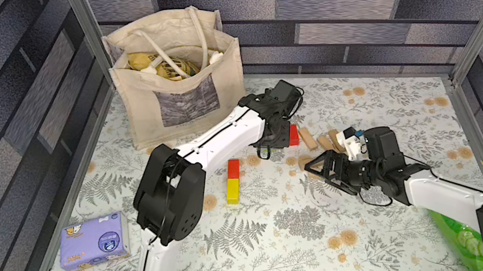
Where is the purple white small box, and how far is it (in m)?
(104, 238), 0.826 m
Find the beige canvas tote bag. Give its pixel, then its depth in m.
(173, 68), 0.910 m
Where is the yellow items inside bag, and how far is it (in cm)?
(135, 61), 92.3 cm
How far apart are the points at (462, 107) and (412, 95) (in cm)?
18.2
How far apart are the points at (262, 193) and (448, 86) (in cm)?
76.0
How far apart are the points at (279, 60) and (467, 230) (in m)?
0.733
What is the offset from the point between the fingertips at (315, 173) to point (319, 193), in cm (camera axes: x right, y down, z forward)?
2.0, 6.4, 6.3
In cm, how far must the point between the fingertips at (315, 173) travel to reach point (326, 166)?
10.2
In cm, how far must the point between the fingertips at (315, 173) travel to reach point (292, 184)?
11.2
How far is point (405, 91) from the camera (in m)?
1.201
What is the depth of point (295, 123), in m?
1.113
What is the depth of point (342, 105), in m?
1.163
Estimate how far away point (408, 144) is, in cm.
106.2
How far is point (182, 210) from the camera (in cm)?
52.4
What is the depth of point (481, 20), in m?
1.095
